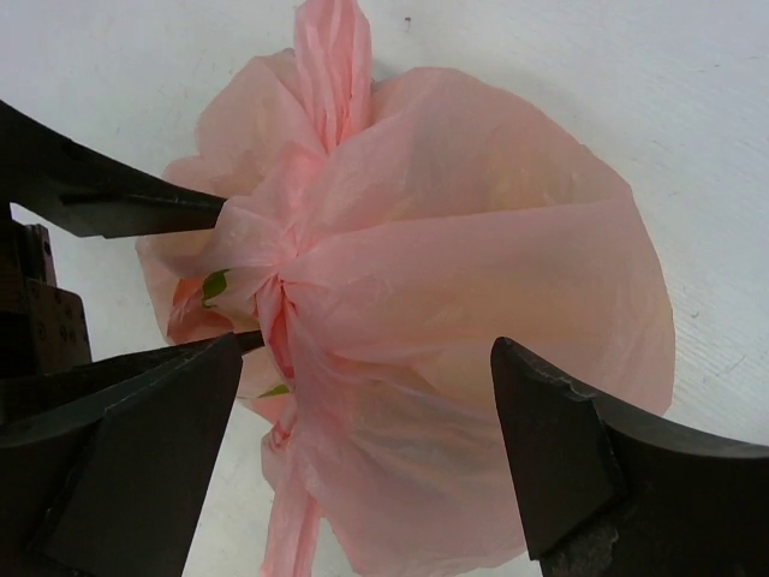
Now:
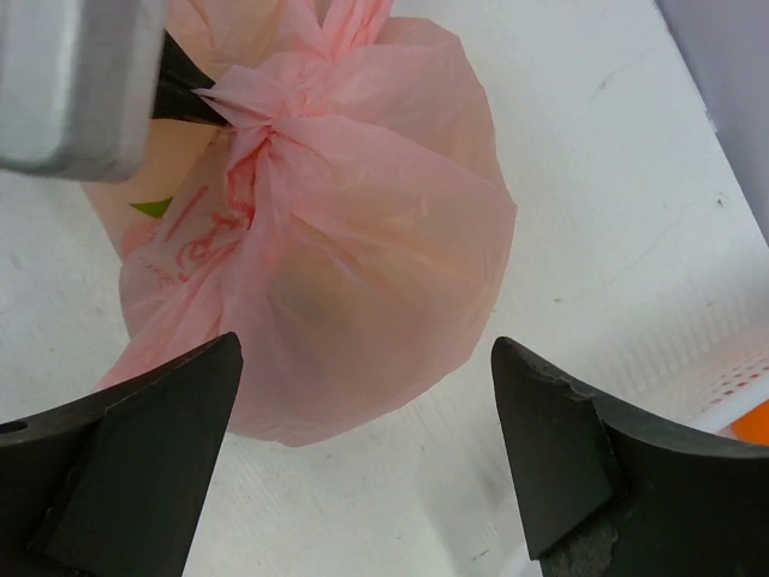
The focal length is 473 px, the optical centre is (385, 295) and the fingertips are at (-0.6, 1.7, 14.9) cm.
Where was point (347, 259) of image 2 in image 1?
[408, 379]
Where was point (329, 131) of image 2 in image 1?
[326, 259]
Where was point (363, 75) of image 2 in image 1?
[338, 184]
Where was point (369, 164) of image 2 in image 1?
[379, 273]
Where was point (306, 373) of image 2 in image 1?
[437, 510]
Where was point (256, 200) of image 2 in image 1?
[292, 358]
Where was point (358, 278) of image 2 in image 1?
[428, 393]
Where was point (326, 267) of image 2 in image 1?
[394, 397]
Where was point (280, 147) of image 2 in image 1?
[292, 294]
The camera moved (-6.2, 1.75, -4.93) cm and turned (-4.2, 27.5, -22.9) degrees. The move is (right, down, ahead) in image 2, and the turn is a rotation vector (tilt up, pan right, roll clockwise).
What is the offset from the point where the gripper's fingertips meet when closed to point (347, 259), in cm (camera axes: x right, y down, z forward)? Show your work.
Match in image 1: (408, 379)
Lens distortion: small
Without the rotation = (408, 379) rotated by (4.2, -27.5, 22.9) degrees = (142, 305)
Parallax in x = 142 - 347 = -205 px
Pixels from centre = 142 - 385 = -243 px
Depth = (focal length * move right - pixels from centre * move ahead) / parallax = (473 * (-6.2) - (-243) * (-4.93)) / (-205) = (-2932.6 - 1197.99) / (-205) = -4130.59 / (-205) = 20.1 cm
Right of the camera = (x - centre x) * depth / focal length = (347 - 385) * 20.1 / 473 = -1.6 cm
Down from the camera = (y - centre y) * depth / focal length = (259 - 295) * 20.1 / 473 = -1.5 cm
Offset = (right, down, depth) - fingertips = (-1.6, -1.5, 20.1) - (-0.6, 1.7, 14.9) = (-1.0, -3.2, 5.2) cm
Between the fingers? no
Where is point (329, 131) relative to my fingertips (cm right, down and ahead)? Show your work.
Match in image 1: (326, 259)
Lens distortion: small
Without the rotation = (326, 259) rotated by (4.2, -27.5, 22.9) degrees = (97, 138)
Parallax in x = 97 - 329 = -232 px
Pixels from centre = 97 - 385 = -288 px
Depth = (focal length * move right - pixels from centre * move ahead) / parallax = (473 * (-6.2) - (-288) * (-4.93)) / (-232) = (-2932.6 - 1419.84) / (-232) = -4352.44 / (-232) = 18.8 cm
Right of the camera = (x - centre x) * depth / focal length = (329 - 385) * 18.8 / 473 = -2.2 cm
Down from the camera = (y - centre y) * depth / focal length = (131 - 295) * 18.8 / 473 = -6.5 cm
Offset = (right, down, depth) - fingertips = (-2.2, -6.5, 18.8) - (-0.6, 1.7, 14.9) = (-1.6, -8.2, 3.9) cm
Between the fingers? no
